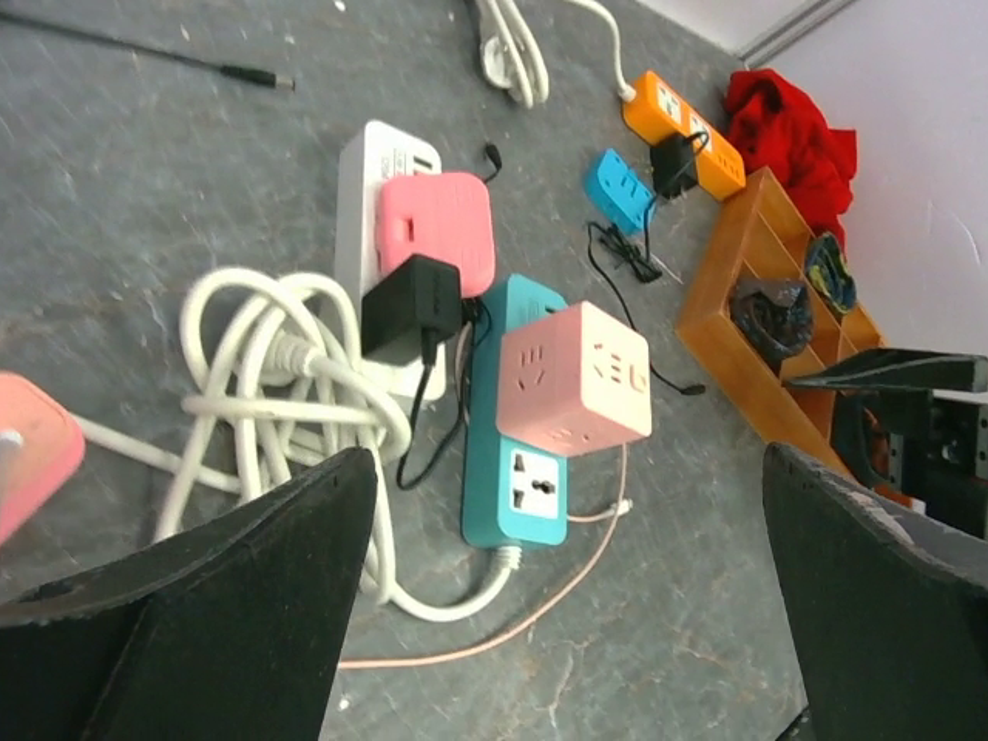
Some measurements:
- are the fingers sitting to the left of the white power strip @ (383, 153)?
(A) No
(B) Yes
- A
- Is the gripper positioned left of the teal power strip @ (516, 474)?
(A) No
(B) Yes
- A
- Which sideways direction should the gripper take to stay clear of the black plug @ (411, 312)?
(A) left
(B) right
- B
